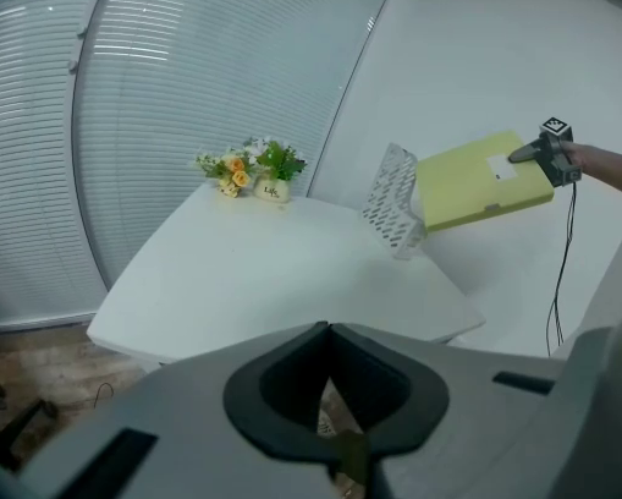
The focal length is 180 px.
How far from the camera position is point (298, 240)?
0.436 m

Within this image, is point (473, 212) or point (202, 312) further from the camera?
point (473, 212)

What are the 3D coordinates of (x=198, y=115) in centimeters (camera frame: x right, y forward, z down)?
(-42.5, 52.9, -47.9)

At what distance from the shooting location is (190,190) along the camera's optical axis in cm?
68.5

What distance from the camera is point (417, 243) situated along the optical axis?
501 millimetres

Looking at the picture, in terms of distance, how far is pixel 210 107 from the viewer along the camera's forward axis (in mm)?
533

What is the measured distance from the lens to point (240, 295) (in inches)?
10.45

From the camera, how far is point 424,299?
1.302 feet

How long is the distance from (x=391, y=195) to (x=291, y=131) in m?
0.573

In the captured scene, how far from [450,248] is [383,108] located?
2.964 ft

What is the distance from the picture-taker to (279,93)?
0.628m

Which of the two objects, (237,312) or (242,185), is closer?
(237,312)

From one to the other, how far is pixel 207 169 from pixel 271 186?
0.198 meters

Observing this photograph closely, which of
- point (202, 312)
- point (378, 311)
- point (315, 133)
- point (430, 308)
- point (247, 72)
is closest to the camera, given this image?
point (202, 312)

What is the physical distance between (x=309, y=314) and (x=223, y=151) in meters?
0.733

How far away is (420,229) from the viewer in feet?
1.545

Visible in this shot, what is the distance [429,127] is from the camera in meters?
0.722

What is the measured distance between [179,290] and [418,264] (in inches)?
24.09

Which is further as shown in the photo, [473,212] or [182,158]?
[182,158]

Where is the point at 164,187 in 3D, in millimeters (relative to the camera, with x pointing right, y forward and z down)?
(-587, 613, -233)

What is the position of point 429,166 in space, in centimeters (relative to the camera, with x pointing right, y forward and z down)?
(34.7, 44.6, -24.2)

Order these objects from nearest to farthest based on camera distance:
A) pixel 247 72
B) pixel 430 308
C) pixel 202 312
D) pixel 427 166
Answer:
pixel 202 312, pixel 430 308, pixel 427 166, pixel 247 72

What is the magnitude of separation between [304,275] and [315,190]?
82.7cm
